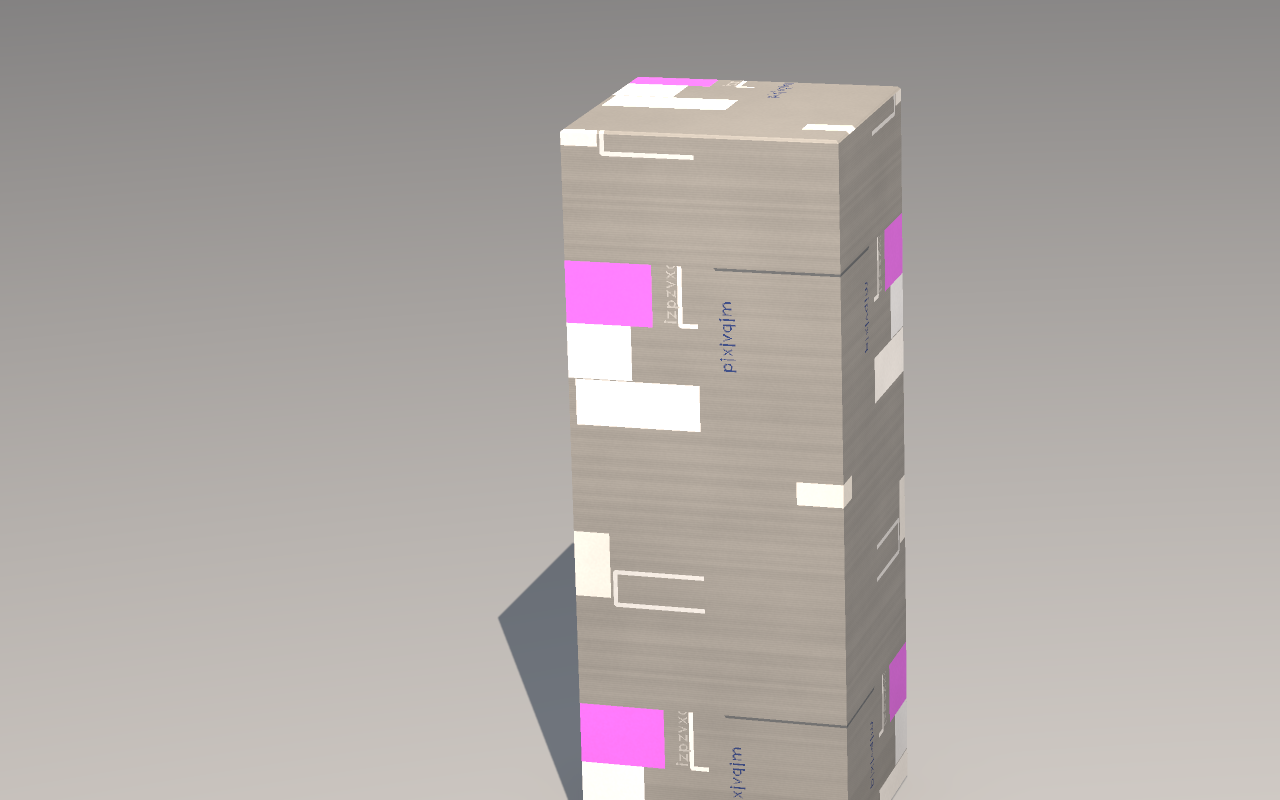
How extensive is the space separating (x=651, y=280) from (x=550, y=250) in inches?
27.76

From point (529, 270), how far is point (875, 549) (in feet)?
2.126

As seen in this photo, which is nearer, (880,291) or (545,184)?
(880,291)

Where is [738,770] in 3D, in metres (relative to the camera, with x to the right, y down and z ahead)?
(0.027, 0.103, 1.115)

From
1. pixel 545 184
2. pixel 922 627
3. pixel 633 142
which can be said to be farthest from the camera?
pixel 545 184

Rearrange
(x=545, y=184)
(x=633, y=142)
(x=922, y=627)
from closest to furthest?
(x=633, y=142), (x=922, y=627), (x=545, y=184)

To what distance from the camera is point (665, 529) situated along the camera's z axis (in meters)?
1.101

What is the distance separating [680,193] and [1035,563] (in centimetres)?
33.0

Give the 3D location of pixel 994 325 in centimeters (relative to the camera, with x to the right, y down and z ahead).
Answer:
(14.5, -3.1, 164.5)

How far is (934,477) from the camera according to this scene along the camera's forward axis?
1.452 meters

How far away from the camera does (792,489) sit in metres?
1.086

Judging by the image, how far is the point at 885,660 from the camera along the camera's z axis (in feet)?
3.744

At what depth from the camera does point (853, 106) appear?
1094mm

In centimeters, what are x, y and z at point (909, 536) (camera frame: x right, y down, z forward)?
(9.3, 4.7, 138.9)

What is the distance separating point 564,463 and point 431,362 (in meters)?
0.151

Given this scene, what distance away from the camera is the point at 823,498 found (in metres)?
1.084

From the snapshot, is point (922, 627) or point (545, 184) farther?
point (545, 184)

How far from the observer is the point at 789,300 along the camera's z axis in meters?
1.071

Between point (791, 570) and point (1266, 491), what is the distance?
1.242 ft

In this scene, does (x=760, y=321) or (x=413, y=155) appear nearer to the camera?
(x=760, y=321)

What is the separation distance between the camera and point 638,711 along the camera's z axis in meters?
1.119

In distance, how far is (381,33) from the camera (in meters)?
2.269

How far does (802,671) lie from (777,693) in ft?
0.033
